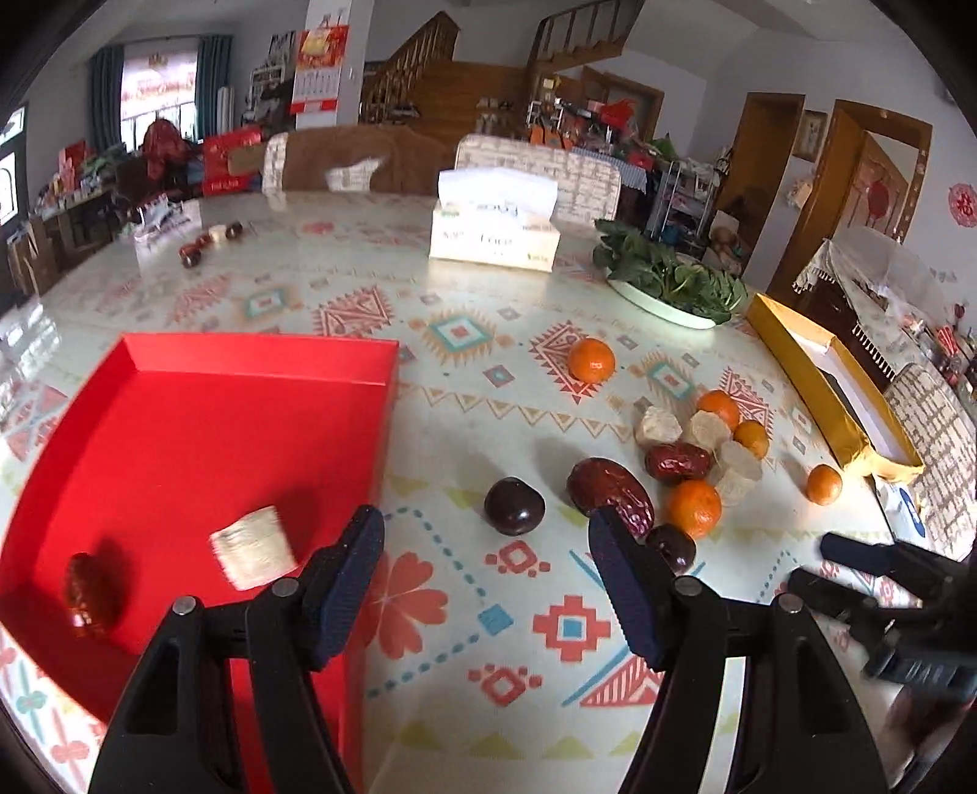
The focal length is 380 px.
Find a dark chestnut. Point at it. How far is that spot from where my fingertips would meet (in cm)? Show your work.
Where the fingertips would meet: at (486, 509), depth ≈ 13.1 cm
Dark chestnut: at (513, 508), depth ≈ 16.6 cm
Forward = object depth - fingertip depth = 16.6 - 13.1 = 3.5 cm
Right of the fingertips ≈ 1.2 cm
Down from the fingertips ≈ 0.9 cm
Distance = sqrt(forward^2 + right^2 + down^2) = sqrt(3.5^2 + 1.2^2 + 0.9^2) = 3.8 cm
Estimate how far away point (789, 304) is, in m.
1.931
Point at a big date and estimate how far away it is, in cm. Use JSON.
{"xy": [598, 480], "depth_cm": 17.5}
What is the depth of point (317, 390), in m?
0.219
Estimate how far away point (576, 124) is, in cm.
219.4
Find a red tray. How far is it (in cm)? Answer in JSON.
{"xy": [188, 431], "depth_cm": 17.7}
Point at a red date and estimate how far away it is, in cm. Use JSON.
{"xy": [676, 462], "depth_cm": 19.9}
